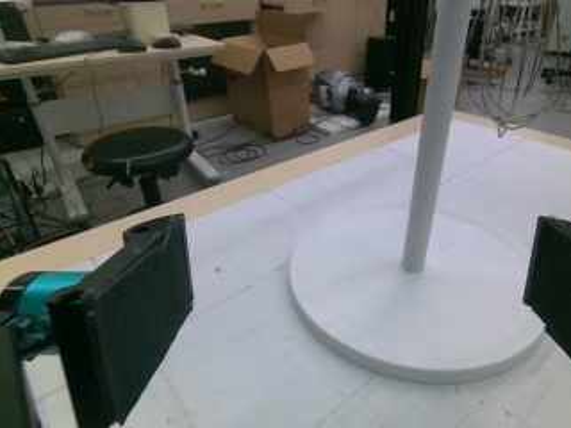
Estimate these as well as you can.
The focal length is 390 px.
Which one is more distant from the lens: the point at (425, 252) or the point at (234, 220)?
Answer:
the point at (234, 220)
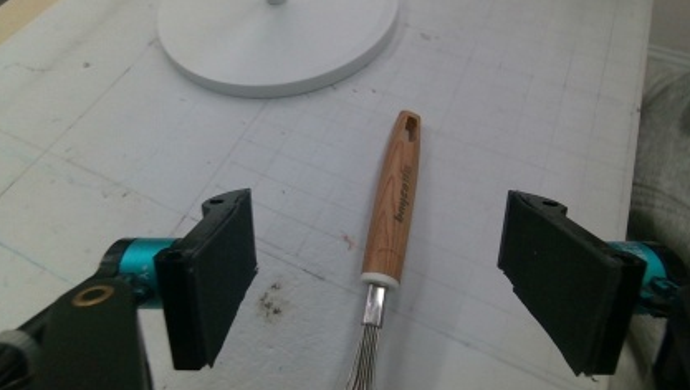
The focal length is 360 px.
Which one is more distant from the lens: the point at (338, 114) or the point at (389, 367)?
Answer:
the point at (338, 114)
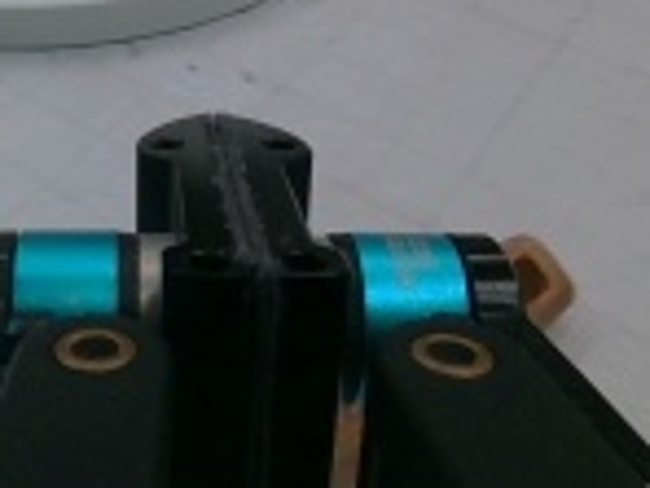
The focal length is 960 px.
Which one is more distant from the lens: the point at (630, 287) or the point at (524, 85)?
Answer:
the point at (524, 85)
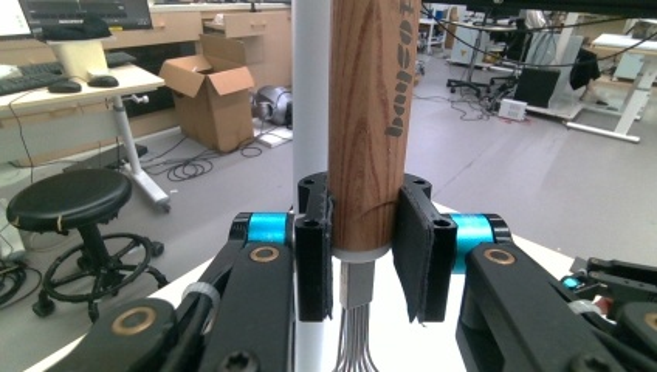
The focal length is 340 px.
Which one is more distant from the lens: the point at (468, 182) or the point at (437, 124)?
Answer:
the point at (437, 124)
